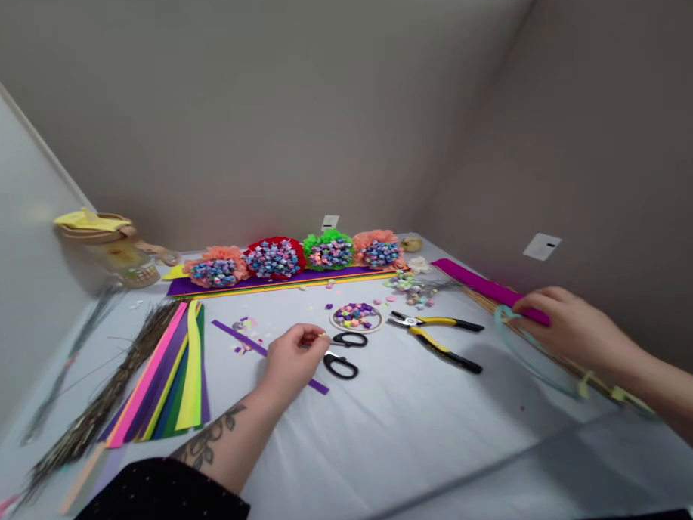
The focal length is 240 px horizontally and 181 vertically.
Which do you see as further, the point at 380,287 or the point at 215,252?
the point at 380,287

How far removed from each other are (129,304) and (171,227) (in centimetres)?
83.5

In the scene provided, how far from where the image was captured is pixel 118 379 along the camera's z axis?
0.275m

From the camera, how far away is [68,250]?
1.084ft

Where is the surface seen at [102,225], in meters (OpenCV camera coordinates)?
(-0.382, -0.073, 0.328)

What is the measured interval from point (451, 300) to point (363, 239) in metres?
0.246

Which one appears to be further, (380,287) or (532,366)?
(380,287)

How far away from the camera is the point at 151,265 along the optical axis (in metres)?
0.433

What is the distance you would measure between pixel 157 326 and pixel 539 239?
69.9 centimetres

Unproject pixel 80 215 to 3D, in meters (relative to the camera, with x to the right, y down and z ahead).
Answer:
(-0.418, -0.093, 0.325)

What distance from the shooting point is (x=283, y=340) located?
30.3cm

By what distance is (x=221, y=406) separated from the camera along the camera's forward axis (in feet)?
0.918

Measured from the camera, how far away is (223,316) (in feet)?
1.297

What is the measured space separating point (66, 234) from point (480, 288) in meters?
0.764

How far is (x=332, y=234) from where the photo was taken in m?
0.515

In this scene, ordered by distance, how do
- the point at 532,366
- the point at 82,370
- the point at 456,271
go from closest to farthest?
the point at 82,370 → the point at 532,366 → the point at 456,271

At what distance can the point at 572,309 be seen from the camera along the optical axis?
305 mm

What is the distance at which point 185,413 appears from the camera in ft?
0.867

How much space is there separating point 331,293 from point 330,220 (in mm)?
266

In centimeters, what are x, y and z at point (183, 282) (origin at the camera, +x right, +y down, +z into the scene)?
(-32.9, 6.1, 44.0)

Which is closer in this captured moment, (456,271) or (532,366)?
(532,366)

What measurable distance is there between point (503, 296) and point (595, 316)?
0.245 metres

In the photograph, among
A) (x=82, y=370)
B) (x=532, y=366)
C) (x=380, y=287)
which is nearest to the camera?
(x=82, y=370)
